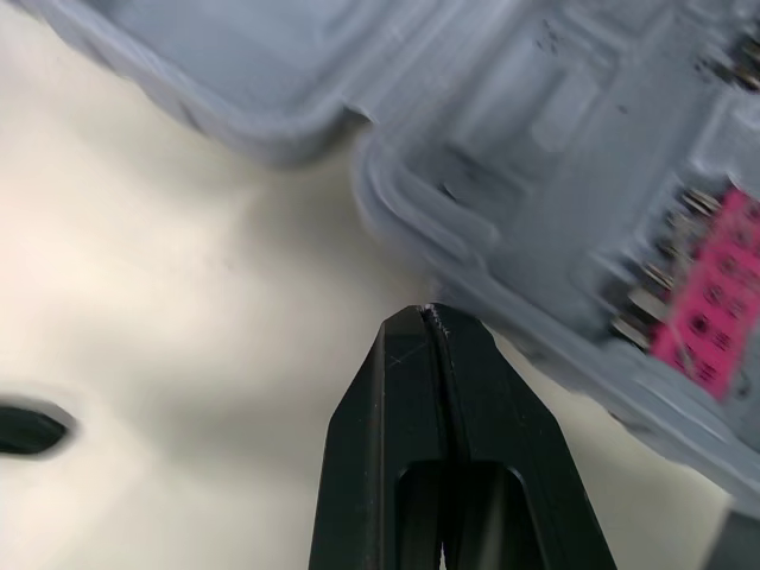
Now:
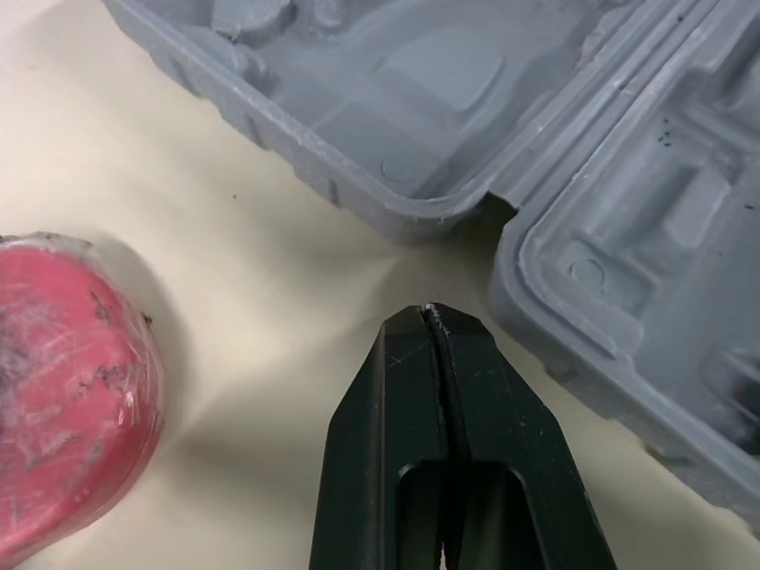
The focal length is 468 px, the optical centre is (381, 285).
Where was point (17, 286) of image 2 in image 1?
out of view
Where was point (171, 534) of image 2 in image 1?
out of view
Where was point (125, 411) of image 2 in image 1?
out of view
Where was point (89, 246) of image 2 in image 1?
out of view
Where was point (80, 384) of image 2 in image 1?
out of view
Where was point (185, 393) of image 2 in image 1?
out of view
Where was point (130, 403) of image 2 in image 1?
out of view
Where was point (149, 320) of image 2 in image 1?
out of view
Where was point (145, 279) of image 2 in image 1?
out of view
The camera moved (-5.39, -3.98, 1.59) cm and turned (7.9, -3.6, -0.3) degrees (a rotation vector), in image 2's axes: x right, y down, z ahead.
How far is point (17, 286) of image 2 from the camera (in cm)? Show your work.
Match in image 1: out of view, so can't triangulate
Depth by eye ≈ 9.0 cm
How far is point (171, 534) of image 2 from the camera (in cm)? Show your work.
Match in image 1: out of view, so can't triangulate
Depth by eye ≈ 8.7 cm
